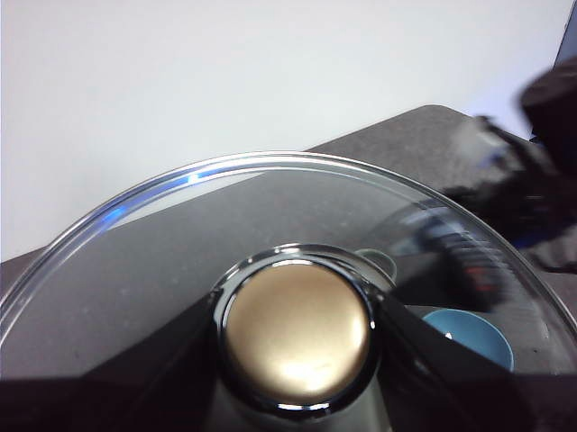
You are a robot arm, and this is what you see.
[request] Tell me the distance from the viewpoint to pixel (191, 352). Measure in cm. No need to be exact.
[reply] 10 cm
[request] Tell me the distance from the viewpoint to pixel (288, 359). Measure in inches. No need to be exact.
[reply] 4 in
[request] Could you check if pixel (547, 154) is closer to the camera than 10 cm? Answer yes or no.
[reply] no
